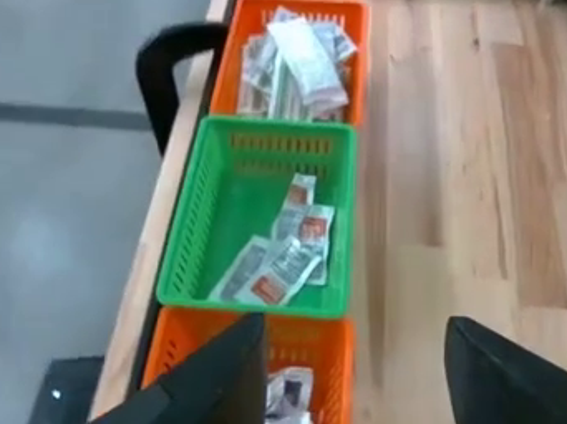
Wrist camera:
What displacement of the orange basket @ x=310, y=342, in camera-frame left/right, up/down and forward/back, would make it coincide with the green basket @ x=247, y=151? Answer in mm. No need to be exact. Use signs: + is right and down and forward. (-49, -132, +79)
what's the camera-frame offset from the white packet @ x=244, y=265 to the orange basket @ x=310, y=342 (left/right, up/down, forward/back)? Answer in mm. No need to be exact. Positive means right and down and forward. (+48, +46, -51)
